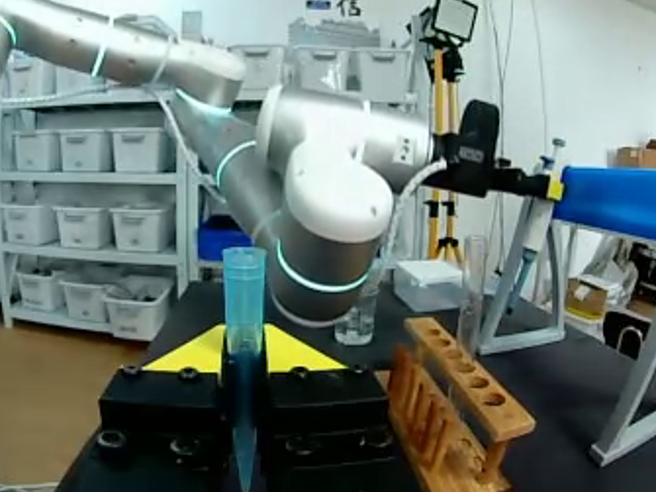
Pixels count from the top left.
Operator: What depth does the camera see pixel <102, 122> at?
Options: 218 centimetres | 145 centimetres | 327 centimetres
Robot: 218 centimetres
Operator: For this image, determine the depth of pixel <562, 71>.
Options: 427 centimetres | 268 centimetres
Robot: 268 centimetres
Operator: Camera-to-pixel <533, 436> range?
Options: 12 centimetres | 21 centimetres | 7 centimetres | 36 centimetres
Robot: 36 centimetres
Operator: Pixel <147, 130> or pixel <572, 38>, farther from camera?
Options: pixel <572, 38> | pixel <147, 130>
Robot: pixel <572, 38>
